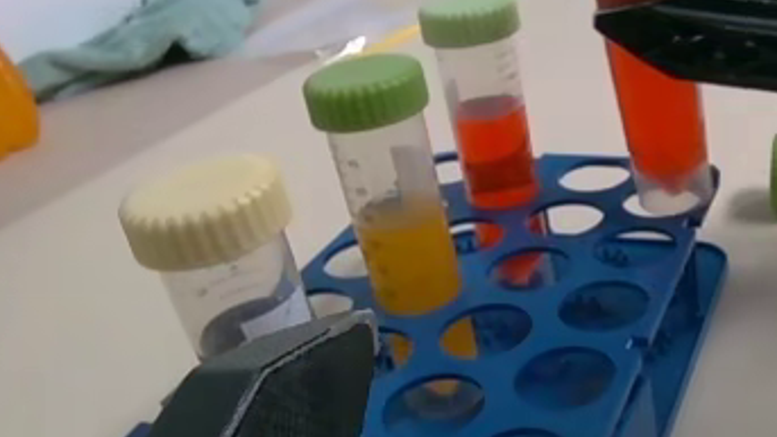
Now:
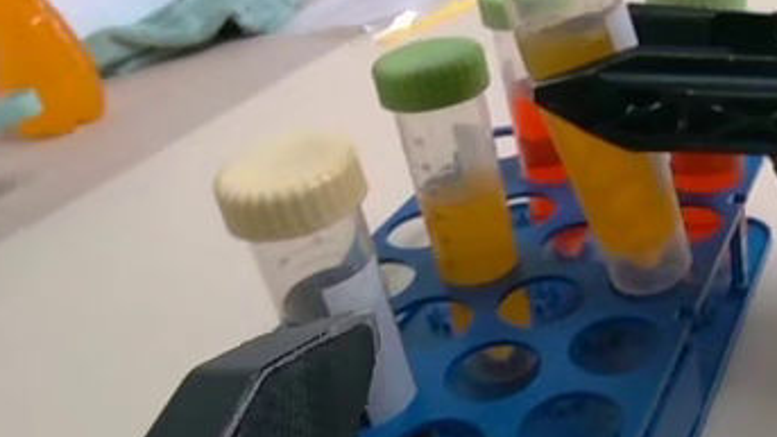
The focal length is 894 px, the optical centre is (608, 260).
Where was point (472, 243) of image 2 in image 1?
[412, 272]
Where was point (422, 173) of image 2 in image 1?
[358, 198]
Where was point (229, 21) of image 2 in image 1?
[176, 45]
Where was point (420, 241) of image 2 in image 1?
[357, 270]
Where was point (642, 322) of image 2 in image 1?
[594, 353]
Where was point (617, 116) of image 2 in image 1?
moved
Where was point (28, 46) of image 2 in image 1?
out of view
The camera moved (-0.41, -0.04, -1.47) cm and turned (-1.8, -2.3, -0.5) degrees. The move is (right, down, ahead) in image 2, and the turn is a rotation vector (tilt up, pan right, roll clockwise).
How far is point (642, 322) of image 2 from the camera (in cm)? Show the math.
Match in image 1: (594, 353)
Lens distortion: small
With the camera's turn undone = (594, 353) rotated by (1.8, 2.3, 0.5) degrees = (629, 325)
Disparity in x = 629 - 642 = -13 px
Pixels from centre = 629 - 608 = 21 px
Depth = (focal length × move right - pixels from centre × move ahead) / disparity = (894 × (-0.41) - 21 × (-1.47)) / (-13) = (-366.54 - (-30.87)) / (-13) = -335.67 / (-13) = 25.8 cm
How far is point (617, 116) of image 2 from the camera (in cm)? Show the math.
Match in image 1: it moved, so can't triangulate
Depth by eye ≈ 23.4 cm
